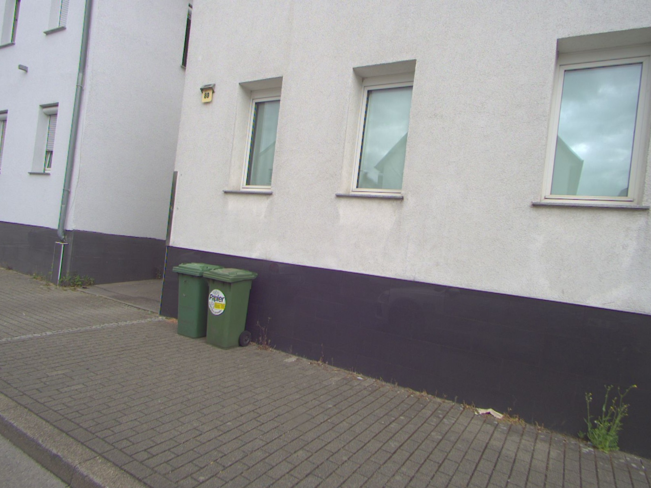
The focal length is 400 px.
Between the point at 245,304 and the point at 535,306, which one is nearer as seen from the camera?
the point at 535,306

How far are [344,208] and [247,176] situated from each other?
1.90 meters

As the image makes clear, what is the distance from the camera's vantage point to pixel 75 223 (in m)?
7.85

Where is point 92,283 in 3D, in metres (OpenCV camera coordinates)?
(-4.71, 0.77, 8.15)

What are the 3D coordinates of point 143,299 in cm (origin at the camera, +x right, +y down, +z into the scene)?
(-338, 98, 746)

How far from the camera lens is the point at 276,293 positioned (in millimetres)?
5100

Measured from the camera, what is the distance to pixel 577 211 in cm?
356

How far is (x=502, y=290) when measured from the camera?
381cm

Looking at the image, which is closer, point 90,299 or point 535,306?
point 535,306

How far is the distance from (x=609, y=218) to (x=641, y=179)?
51 centimetres

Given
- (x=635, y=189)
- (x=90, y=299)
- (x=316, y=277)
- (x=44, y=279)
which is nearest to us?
(x=635, y=189)

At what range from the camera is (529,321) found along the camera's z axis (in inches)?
143

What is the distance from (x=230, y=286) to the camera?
4.80 metres

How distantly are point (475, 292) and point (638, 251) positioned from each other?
1341mm

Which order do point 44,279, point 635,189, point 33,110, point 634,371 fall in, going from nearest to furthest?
point 634,371
point 635,189
point 44,279
point 33,110

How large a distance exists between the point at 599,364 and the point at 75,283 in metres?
8.52

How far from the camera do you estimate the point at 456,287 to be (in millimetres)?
4020

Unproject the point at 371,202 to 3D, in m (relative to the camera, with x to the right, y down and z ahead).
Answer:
(0.52, -0.46, 4.56)

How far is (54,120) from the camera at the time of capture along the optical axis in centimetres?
884

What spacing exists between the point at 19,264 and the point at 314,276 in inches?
300

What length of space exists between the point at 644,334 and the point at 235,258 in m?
4.50

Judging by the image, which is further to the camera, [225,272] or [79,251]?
[79,251]

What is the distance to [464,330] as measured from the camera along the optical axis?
390 centimetres
